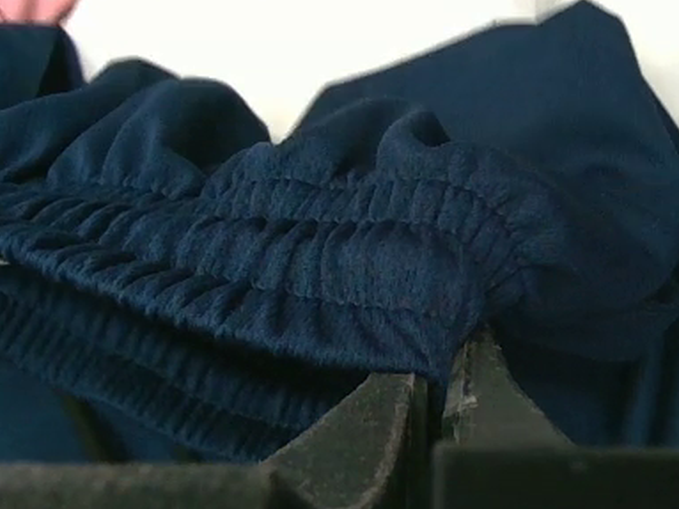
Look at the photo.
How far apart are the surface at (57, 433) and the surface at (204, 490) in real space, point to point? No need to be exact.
26 cm
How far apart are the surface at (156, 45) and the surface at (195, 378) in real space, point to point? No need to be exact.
15 cm
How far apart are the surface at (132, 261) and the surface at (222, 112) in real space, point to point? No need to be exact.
6 cm
